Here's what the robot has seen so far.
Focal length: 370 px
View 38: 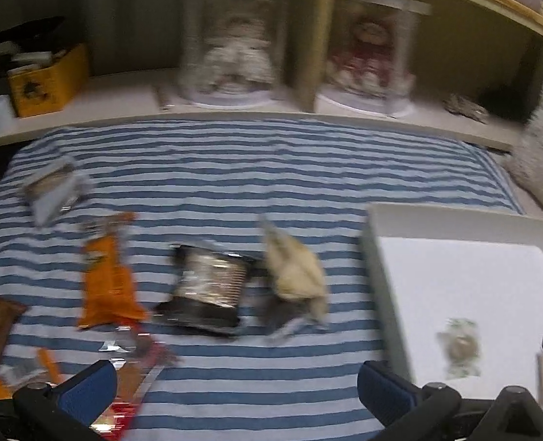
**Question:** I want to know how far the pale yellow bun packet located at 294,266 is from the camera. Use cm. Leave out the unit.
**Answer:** 29.4

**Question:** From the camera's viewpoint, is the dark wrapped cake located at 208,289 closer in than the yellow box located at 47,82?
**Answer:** yes

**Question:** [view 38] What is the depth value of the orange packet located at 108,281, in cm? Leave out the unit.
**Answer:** 28.1

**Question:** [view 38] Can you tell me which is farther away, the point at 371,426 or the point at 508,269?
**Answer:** point at 508,269

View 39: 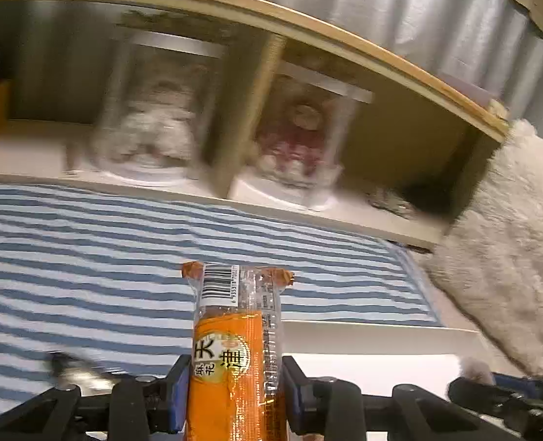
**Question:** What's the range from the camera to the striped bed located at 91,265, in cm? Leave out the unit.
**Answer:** 34.3

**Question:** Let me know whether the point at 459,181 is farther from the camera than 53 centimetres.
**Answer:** yes

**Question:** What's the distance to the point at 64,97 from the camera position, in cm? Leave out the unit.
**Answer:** 63.0

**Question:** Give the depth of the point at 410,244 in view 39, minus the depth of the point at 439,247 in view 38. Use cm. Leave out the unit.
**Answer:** 27.9

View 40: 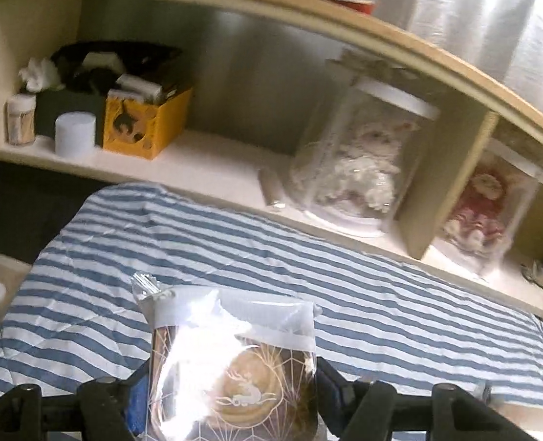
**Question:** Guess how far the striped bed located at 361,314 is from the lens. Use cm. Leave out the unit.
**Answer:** 39.5

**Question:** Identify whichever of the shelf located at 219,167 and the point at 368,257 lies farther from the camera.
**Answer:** shelf located at 219,167

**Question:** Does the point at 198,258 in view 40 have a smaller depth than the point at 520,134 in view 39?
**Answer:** yes

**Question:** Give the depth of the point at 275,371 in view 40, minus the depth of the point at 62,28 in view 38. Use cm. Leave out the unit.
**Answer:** -51.5

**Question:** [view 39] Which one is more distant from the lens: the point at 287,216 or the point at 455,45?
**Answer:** point at 455,45

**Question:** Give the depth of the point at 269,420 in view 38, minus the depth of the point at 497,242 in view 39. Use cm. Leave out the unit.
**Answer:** -29.6

